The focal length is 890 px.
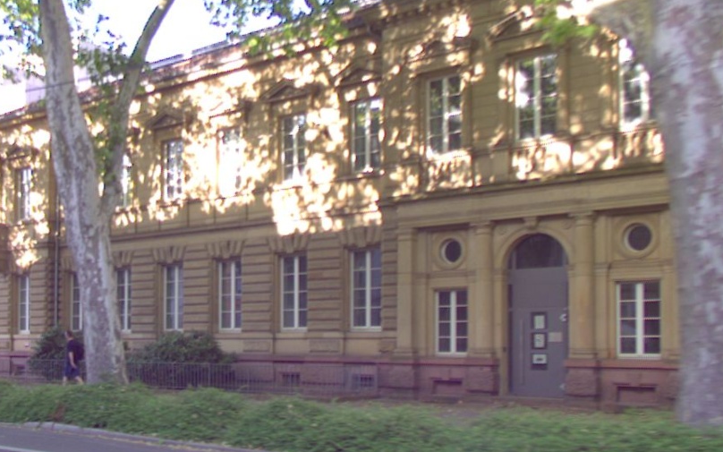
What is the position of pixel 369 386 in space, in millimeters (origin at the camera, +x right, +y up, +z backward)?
(204, -4346, -25309)

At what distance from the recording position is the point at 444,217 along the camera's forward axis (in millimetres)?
23388

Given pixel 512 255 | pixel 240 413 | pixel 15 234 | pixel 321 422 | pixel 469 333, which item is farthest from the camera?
pixel 15 234

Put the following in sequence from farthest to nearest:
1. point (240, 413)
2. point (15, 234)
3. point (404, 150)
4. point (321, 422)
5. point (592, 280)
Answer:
point (15, 234)
point (404, 150)
point (592, 280)
point (240, 413)
point (321, 422)

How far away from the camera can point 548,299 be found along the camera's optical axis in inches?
884

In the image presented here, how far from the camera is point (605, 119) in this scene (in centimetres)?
2173

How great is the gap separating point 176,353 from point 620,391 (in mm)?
11452

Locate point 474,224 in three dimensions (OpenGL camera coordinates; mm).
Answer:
(2645, 6, -22906)

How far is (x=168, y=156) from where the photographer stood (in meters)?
30.6

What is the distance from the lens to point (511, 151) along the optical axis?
22.8m

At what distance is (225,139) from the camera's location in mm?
29612

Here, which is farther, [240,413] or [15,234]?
[15,234]

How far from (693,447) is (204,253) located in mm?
20687

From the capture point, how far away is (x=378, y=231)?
2530cm

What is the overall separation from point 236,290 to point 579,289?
625 inches

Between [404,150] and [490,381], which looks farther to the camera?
[404,150]

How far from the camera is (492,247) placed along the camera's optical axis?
22.8 m

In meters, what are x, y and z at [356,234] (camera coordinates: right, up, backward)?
(-0.18, -0.23, -25.56)

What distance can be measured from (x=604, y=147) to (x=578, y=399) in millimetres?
5497

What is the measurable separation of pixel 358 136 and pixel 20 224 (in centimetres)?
1468

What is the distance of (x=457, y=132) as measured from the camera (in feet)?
79.0

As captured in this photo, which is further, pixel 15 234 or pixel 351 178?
pixel 15 234

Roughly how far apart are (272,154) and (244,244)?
2.83m
